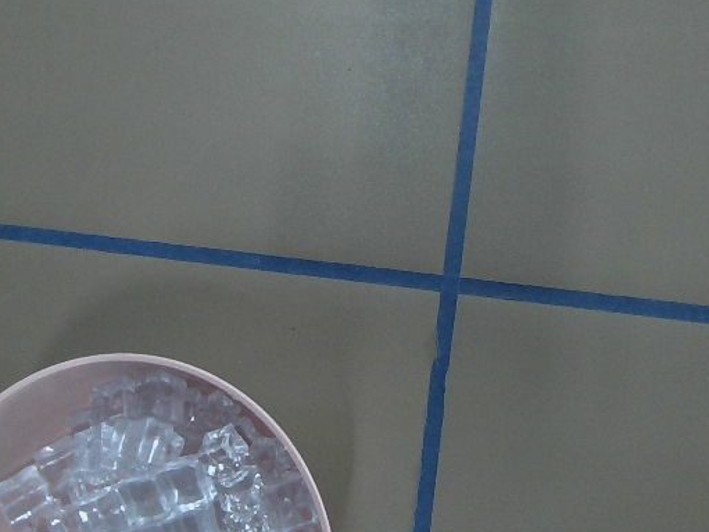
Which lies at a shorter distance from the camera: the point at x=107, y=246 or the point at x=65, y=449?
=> the point at x=65, y=449
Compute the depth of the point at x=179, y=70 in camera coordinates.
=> ~41.2cm
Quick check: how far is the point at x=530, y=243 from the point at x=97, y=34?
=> ~30.9cm
